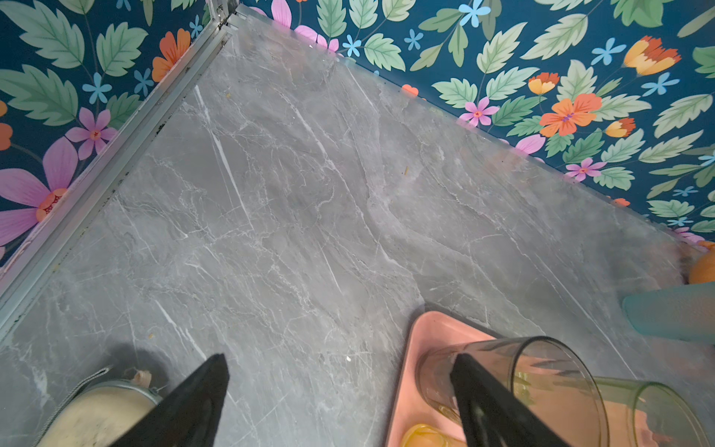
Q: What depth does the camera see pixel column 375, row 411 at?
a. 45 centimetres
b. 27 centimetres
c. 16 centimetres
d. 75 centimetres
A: b
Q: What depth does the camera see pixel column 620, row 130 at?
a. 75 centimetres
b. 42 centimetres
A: b
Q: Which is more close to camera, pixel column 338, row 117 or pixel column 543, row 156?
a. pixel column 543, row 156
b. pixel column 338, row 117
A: b
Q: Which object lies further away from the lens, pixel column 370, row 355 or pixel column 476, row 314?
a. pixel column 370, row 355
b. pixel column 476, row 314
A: b
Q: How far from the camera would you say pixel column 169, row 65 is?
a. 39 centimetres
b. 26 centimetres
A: a
